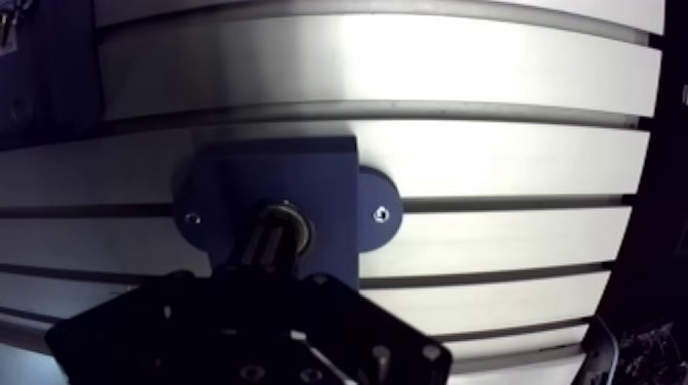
### How far from the camera would you say the spot at [22, 183] is? In inches, please.
The spot at [22, 183] sits about 7.7 inches away.

### Do you think the spot at [234, 159] or the spot at [552, 289] is closer to the camera?
That would be the spot at [234, 159].

### depth of the spot at [314, 76]
In inches, please.
Close to 6.8 inches.

### How far off is the spot at [2, 178] from whoever took this picture? In inches, please.
Estimated at 7.6 inches.

### What's the depth of the spot at [26, 249] in this frame? In inches, please.
I'd say 8.6 inches.

